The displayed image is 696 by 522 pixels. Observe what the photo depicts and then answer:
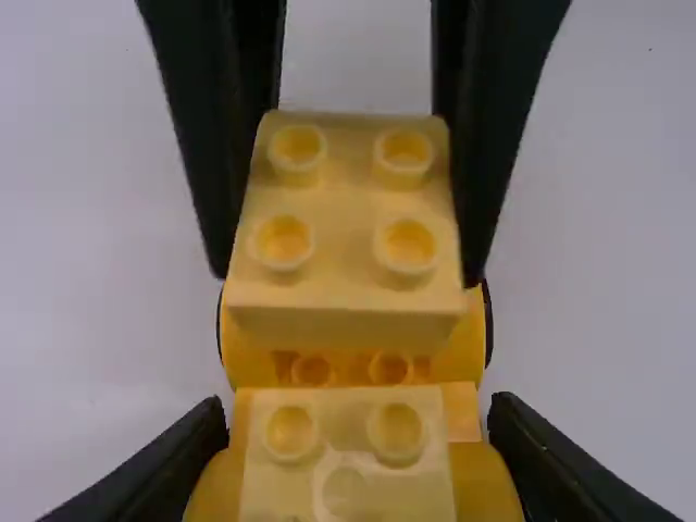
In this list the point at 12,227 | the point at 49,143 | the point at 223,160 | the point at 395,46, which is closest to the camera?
the point at 223,160

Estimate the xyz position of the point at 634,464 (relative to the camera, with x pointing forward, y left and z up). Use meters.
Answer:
(0.100, -0.066, -0.047)

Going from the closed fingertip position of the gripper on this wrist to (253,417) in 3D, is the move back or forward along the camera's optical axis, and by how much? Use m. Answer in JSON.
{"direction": "back", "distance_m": 0.026}

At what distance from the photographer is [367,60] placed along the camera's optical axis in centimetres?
19.0

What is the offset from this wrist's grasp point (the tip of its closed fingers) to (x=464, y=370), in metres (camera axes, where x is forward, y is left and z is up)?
(-0.009, -0.021, 0.013)

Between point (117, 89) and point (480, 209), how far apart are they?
0.189 meters

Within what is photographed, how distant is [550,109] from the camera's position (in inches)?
6.62

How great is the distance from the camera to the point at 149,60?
0.198 m

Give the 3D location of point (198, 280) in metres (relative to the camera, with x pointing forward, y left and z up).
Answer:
(0.132, 0.049, -0.005)

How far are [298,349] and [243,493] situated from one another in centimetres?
2.3

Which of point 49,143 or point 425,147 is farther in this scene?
point 49,143

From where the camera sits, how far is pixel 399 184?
0.215 feet

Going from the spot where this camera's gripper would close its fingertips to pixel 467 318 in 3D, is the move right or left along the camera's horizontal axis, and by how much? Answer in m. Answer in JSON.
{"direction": "right", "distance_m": 0.021}

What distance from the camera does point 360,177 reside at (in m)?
0.067

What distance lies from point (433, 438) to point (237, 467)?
0.111 feet

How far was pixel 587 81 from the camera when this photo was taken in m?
0.177

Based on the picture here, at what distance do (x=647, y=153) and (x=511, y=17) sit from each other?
135 millimetres

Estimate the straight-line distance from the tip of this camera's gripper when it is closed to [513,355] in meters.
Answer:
0.047

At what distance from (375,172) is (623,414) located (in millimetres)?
91

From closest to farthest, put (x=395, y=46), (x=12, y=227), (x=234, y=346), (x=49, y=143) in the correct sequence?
(x=234, y=346) → (x=12, y=227) → (x=49, y=143) → (x=395, y=46)

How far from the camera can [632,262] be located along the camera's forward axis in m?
0.129

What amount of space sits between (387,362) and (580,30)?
201mm

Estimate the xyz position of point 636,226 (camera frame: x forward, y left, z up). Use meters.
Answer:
(0.136, -0.090, 0.012)

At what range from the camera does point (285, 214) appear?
0.063 meters

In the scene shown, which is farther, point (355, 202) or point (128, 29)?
point (128, 29)

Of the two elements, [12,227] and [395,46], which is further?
[395,46]

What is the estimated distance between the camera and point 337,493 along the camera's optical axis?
63mm
